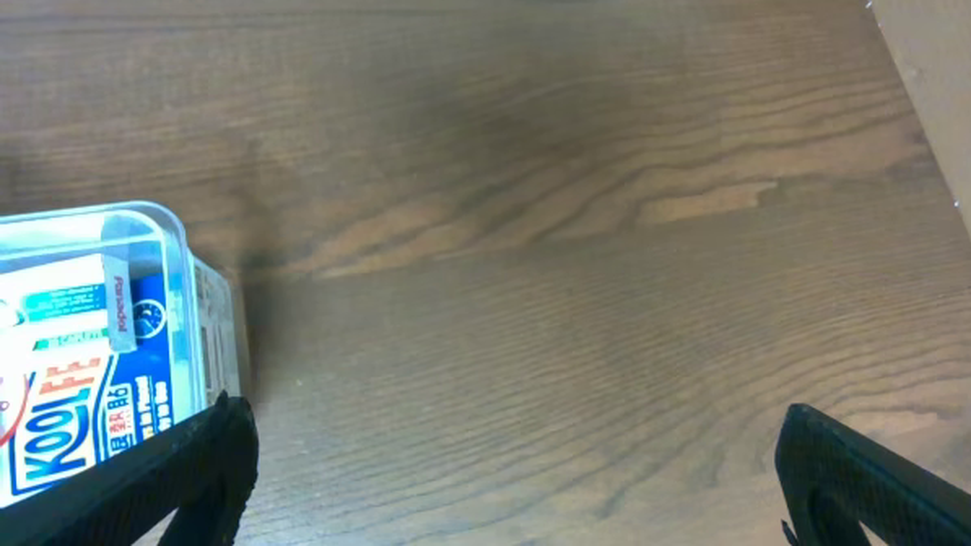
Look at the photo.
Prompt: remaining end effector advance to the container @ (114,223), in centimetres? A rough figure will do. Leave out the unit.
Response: 16

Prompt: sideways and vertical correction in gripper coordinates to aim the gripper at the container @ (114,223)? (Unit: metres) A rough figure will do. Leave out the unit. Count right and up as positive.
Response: (-0.19, -0.02)

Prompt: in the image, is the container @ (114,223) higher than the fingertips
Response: yes

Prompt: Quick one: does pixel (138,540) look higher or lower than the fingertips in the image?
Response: lower

